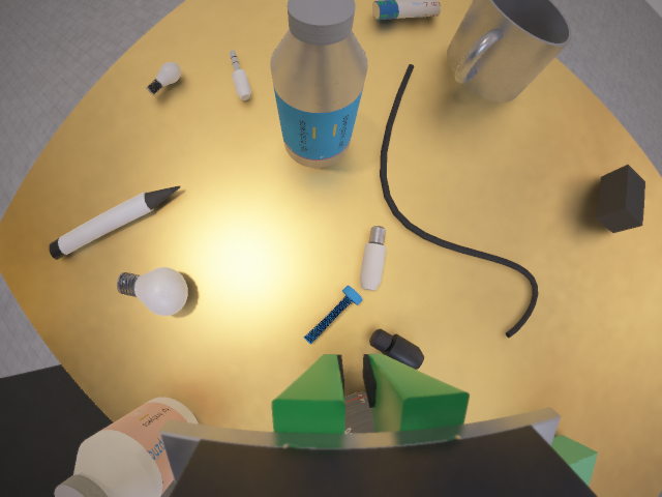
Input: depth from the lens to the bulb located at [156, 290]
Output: 193 millimetres
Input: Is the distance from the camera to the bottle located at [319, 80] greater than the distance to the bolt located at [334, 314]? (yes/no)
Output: No
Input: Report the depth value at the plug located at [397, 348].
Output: 211 millimetres
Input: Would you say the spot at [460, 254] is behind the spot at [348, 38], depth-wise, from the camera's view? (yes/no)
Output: Yes
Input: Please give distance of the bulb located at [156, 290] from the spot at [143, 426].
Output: 89 millimetres
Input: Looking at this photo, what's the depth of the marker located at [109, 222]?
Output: 216 millimetres
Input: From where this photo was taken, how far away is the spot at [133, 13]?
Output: 1151 millimetres
